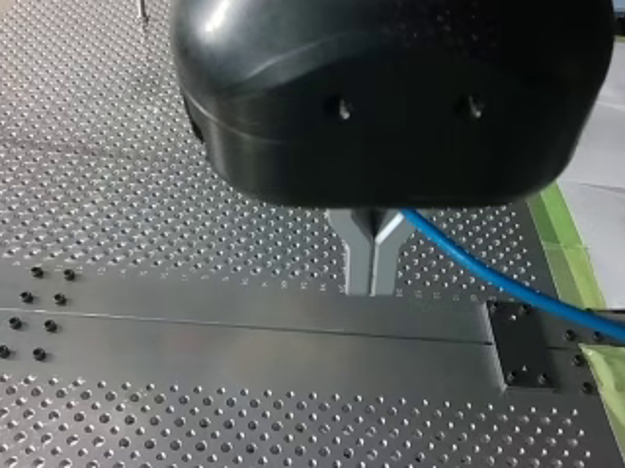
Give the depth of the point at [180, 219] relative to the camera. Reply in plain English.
25.6 inches or so.
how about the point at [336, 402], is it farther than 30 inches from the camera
No.
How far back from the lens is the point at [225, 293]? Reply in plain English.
I'd estimate 23.1 inches.
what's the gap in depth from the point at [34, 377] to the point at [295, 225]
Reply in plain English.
by 6.2 inches
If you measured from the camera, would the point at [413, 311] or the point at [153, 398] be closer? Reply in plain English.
The point at [153, 398] is closest.
